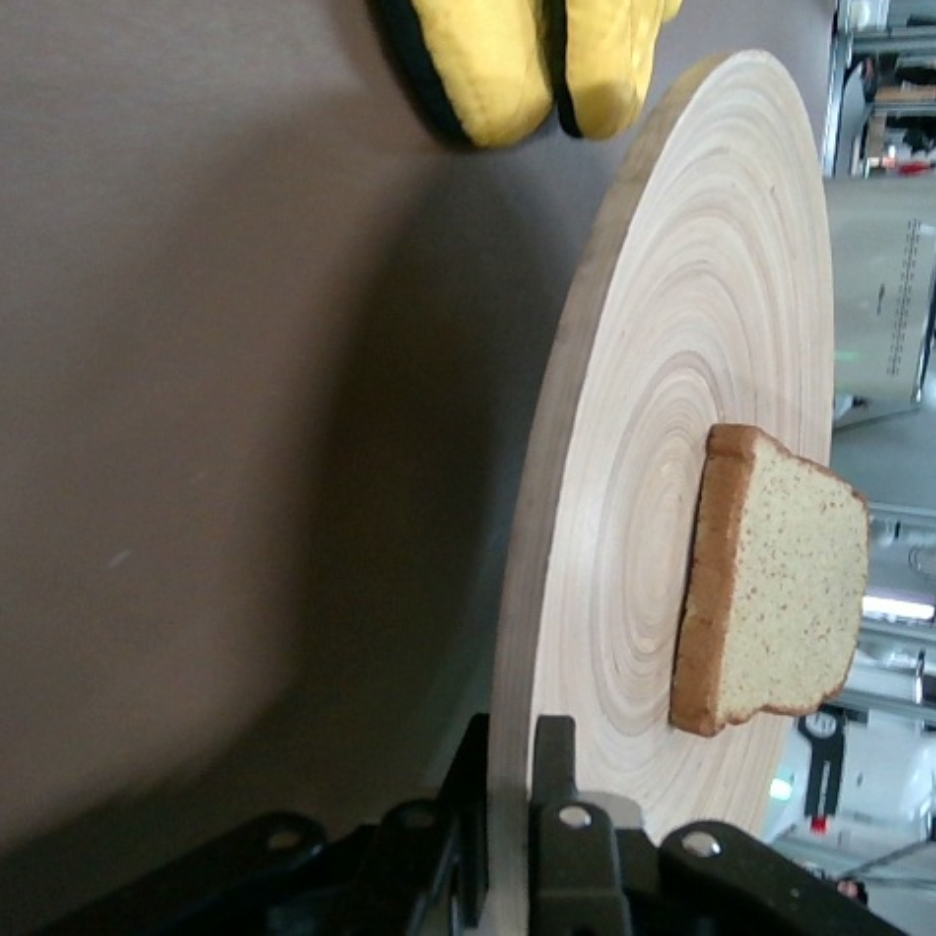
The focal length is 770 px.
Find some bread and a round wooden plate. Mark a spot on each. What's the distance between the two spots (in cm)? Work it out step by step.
Bread: pixel (771, 615), depth: about 28.1 cm
Round wooden plate: pixel (698, 314), depth: about 23.9 cm
Gap in the image plane: about 10.8 cm
Depth gap = 28.1 - 23.9 = 4.2 cm
Straight-line distance = sqrt(gap in the image plane^2 + depth gap^2) = sqrt(10.8^2 + 4.2^2) = 11.6 cm
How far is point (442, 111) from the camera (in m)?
0.172
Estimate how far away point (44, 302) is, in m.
0.098
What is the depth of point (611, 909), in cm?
8.9
